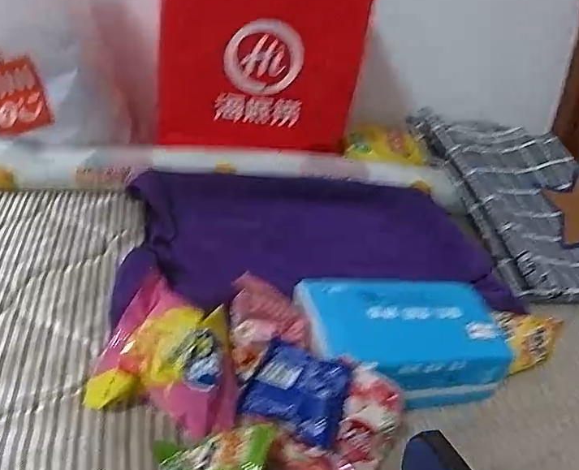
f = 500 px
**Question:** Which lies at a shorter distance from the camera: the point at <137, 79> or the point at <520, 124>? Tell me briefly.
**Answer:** The point at <137, 79> is nearer.

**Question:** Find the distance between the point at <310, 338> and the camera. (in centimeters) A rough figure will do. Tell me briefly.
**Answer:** That's 33 centimetres.

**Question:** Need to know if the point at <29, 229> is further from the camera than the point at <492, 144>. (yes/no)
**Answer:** no

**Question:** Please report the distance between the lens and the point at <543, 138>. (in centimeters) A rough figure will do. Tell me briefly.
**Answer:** The depth is 72 centimetres.

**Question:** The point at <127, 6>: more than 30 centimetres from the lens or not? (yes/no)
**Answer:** yes

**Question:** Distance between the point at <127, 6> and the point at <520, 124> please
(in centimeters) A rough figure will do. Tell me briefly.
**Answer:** About 66 centimetres, straight-line.

